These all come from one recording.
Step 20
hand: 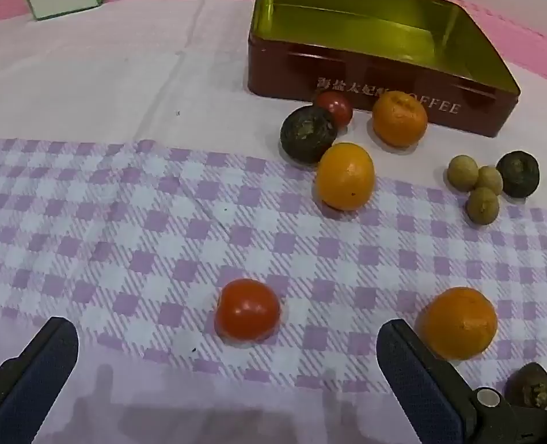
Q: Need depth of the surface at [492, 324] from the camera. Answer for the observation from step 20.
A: Approximately 6.0 in.
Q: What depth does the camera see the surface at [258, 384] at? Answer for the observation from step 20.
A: Approximately 6.4 in.
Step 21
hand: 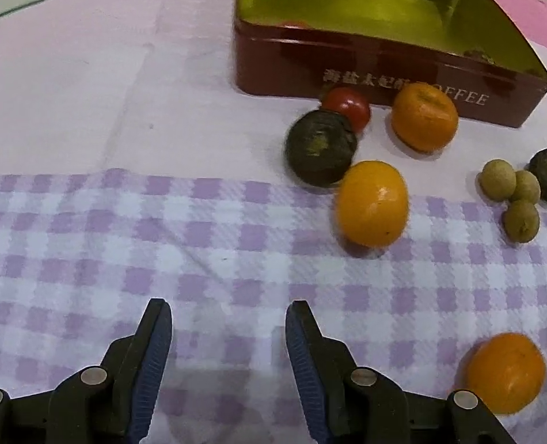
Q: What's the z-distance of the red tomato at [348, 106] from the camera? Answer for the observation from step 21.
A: Approximately 7.2 in.
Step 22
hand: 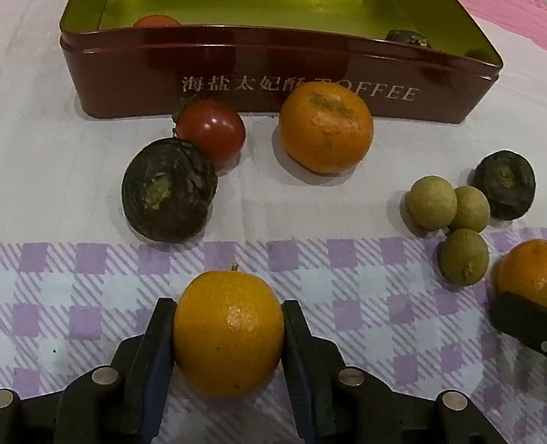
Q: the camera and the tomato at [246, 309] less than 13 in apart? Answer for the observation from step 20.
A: Yes.
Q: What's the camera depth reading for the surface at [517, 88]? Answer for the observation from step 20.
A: Approximately 9.3 in.
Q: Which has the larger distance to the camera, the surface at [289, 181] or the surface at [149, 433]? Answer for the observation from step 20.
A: The surface at [289, 181].
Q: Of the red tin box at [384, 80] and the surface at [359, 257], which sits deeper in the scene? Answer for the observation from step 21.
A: The red tin box at [384, 80].
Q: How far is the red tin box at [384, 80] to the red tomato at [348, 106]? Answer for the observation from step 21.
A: Approximately 1.5 in.
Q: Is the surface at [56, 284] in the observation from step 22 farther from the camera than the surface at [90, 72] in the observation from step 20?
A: No.
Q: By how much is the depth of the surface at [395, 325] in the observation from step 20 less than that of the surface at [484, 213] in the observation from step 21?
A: 3.4 in.
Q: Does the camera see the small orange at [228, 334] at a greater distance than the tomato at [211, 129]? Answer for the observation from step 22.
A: No.
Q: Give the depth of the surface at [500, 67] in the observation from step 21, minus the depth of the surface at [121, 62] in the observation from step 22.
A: 2.1 in.
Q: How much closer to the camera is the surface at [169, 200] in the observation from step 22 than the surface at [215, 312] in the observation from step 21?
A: 1.3 in.
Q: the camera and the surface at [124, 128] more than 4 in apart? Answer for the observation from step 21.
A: Yes.
